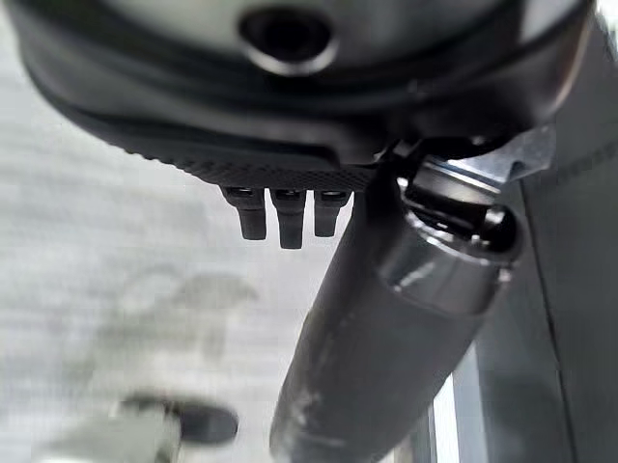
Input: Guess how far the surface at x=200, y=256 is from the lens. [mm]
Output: 537 millimeters.
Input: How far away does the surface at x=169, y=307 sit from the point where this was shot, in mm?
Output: 504 millimeters.
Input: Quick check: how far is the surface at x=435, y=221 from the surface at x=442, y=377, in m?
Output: 0.044 meters.
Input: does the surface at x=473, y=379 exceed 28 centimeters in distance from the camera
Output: Yes.
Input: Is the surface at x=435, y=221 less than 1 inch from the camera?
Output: No.
